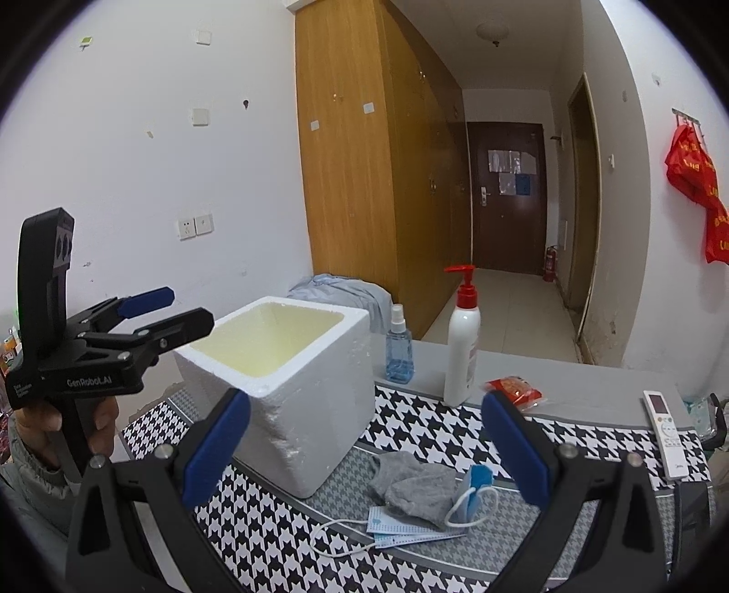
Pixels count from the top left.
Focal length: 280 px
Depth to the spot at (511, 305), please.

2449 mm

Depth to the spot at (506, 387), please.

365 mm

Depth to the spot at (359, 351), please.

309 mm

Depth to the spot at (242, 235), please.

1264 mm

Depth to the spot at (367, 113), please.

1199 mm

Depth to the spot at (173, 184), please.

886 mm

